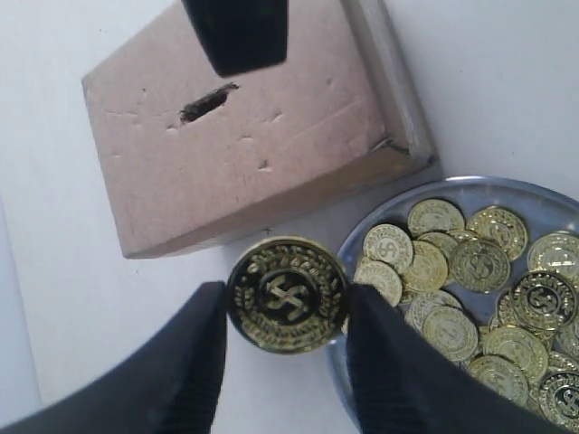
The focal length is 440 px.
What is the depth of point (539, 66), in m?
0.26
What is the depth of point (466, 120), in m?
0.28
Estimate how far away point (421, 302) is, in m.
0.29
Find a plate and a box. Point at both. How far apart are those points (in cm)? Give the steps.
Plate: pixel (547, 212), depth ≈ 25.4 cm
Box: pixel (298, 135), depth ≈ 22.2 cm
Difference in the image plane ≈ 14.7 cm
Depth difference = 25.4 - 22.2 = 3.2 cm
Total distance = √(difference in the image plane² + depth difference²) = √(14.7² + 3.2²) = 15.0 cm
